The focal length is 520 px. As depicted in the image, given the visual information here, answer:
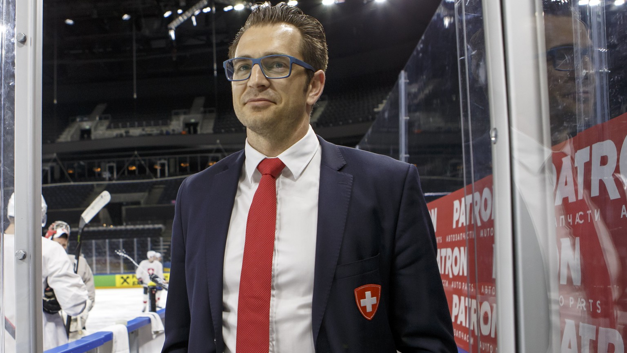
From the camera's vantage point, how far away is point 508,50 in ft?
2.50

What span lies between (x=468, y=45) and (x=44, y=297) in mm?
3516

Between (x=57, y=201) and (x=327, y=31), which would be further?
(x=57, y=201)

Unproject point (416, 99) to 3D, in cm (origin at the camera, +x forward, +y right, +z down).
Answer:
(321, 64, -48)

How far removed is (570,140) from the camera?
0.77 meters

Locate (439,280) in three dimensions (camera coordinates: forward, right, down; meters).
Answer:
(1.04, 0.25, 0.21)

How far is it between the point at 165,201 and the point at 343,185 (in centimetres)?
2011

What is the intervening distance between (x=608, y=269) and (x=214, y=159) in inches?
855

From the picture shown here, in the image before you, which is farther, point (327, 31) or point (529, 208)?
point (327, 31)

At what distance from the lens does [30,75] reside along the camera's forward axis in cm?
102

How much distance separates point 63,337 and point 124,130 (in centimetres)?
1988

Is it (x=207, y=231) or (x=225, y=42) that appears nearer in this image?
(x=207, y=231)

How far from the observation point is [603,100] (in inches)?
31.6

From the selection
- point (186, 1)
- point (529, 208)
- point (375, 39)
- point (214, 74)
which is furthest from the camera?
point (214, 74)

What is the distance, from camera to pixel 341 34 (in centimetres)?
1712

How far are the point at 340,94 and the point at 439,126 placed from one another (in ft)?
64.1

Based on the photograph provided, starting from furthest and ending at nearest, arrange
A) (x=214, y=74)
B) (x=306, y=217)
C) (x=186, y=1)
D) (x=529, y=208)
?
1. (x=214, y=74)
2. (x=186, y=1)
3. (x=306, y=217)
4. (x=529, y=208)

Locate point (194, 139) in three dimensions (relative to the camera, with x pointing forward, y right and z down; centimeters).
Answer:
(2108, -484, -152)

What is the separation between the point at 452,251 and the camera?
2.46m

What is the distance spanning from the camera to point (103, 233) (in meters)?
18.5

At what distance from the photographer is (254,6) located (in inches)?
60.5

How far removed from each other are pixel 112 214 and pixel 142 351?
59.0 feet

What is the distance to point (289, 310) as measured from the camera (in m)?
1.02
